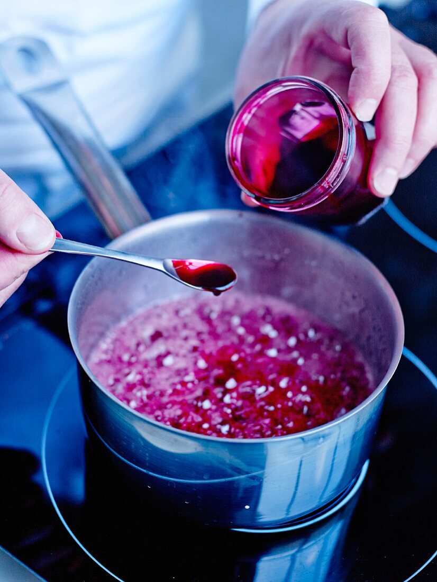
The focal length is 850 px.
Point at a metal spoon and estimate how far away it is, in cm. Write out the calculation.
Location: (167, 266)
Endpoints: (54, 243), (235, 281)
Size in pixels = √((235 - 54)² + (281 - 243)²) = 185 px
Physical size ≈ 8.9 cm
Depth = focal length × physical size / size in pixels = 850 × 8.9 / 185 = 40.9 cm
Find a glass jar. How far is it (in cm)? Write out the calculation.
Location: (302, 151)
Endpoints: (243, 102), (373, 211)
Size in pixels = √((373 - 243)² + (211 - 102)²) = 170 px
Physical size ≈ 7.9 cm
Depth = focal length × physical size / size in pixels = 850 × 7.9 / 170 = 39.5 cm
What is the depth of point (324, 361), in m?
0.448
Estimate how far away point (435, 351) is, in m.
0.438
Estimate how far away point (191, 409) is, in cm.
40.5
